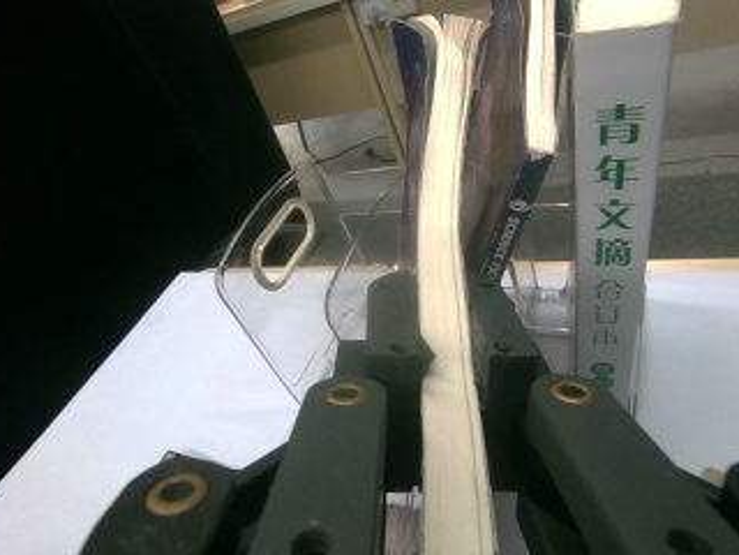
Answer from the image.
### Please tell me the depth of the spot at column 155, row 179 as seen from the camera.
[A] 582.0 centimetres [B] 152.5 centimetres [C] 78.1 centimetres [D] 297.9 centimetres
B

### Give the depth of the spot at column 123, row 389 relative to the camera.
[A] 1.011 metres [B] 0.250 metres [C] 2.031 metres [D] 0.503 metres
D

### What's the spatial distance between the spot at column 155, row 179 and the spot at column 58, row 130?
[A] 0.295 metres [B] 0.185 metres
A

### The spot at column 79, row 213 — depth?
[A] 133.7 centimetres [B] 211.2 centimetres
A

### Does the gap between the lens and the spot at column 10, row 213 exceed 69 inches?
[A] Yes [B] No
B

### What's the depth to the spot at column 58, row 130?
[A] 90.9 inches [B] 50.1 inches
B

